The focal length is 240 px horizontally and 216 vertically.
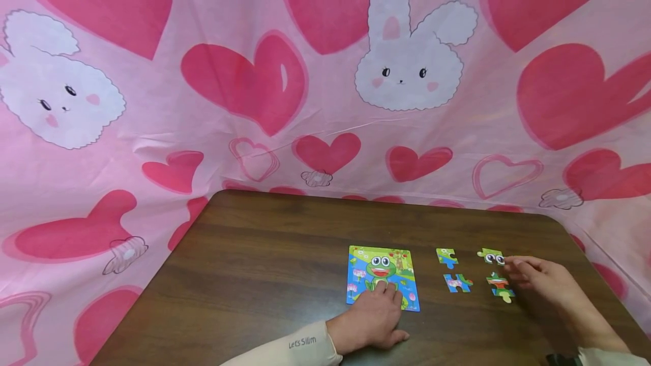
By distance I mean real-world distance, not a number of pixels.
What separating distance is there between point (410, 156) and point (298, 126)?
27.0 cm

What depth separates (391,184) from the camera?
647 mm

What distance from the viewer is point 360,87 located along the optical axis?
0.432m

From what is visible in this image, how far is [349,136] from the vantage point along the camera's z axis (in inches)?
20.55

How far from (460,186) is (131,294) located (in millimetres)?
809

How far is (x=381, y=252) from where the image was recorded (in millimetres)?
579

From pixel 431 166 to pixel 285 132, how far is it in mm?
363

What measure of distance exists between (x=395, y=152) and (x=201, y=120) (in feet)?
1.401

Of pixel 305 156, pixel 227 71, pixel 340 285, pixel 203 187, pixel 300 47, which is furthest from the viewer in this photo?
pixel 203 187

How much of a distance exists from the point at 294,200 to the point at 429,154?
16.03 inches

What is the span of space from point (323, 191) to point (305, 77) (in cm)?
37.2

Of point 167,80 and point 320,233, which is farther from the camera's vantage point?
point 320,233

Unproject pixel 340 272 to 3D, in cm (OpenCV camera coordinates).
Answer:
(3.2, 23.1, 54.4)

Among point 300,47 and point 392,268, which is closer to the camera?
point 300,47

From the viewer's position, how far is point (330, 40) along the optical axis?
37.3 centimetres

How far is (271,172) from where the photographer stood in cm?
64.3

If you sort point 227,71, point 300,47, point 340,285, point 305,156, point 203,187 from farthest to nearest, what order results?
point 203,187 → point 305,156 → point 340,285 → point 227,71 → point 300,47

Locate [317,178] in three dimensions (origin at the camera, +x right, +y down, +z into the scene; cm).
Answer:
(-2.4, -1.2, 64.3)

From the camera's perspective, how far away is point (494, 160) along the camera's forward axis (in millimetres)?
548

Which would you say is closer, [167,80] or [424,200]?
[167,80]

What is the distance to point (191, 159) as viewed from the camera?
0.580m

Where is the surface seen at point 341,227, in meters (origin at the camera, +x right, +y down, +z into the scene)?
(0.040, 0.137, 0.640)

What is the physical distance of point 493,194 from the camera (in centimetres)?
62.7
